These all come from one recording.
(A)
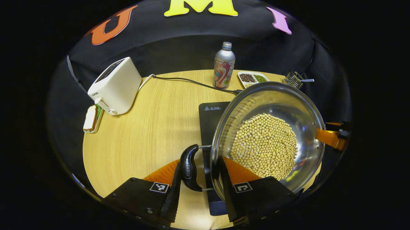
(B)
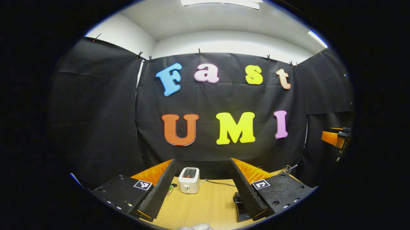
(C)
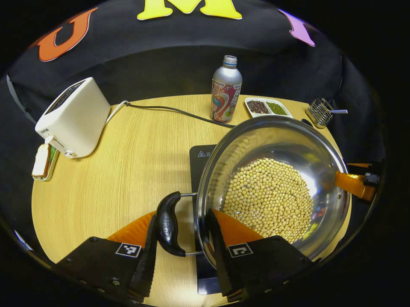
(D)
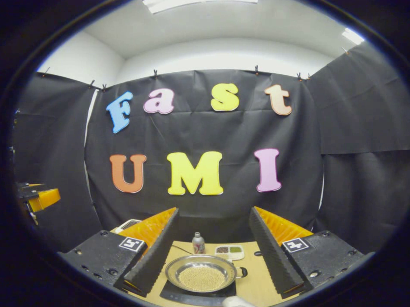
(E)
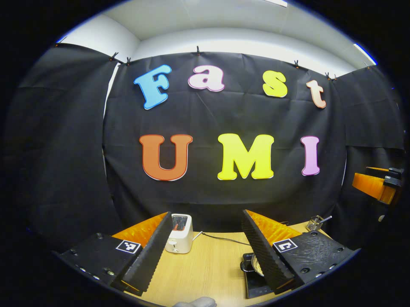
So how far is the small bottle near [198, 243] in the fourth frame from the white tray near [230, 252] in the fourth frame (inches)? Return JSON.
{"answer_in": 8.7}
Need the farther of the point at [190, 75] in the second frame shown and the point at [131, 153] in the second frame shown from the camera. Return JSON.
{"answer": "point at [190, 75] in the second frame shown"}
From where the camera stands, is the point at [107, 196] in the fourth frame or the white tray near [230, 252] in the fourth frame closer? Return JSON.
{"answer": "white tray near [230, 252] in the fourth frame"}
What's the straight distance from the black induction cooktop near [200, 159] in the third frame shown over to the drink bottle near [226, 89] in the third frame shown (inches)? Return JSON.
{"answer_in": 6.2}
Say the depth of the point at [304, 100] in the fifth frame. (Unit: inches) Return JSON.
{"answer_in": 28.2}
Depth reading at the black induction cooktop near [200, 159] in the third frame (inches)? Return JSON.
{"answer_in": 8.5}
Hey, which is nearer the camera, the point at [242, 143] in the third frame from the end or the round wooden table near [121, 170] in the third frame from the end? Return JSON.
{"answer": "point at [242, 143] in the third frame from the end"}
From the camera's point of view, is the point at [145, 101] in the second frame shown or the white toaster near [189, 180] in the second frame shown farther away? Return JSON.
{"answer": "point at [145, 101] in the second frame shown"}
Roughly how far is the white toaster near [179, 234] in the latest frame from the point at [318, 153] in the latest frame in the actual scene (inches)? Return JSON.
{"answer_in": 38.3}
